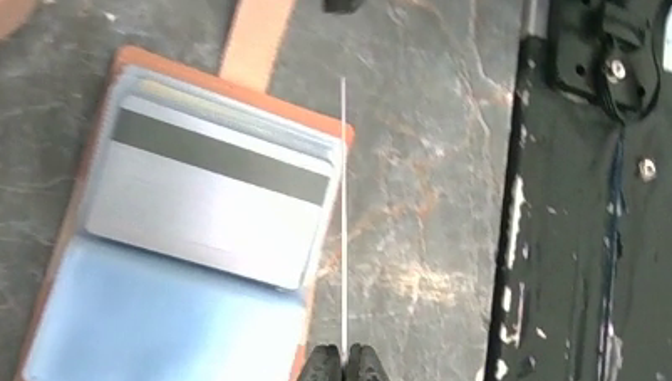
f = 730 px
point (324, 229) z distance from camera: 300 millimetres.
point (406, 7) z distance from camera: 360 millimetres.
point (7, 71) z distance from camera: 289 millimetres.
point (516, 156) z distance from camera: 366 millimetres.
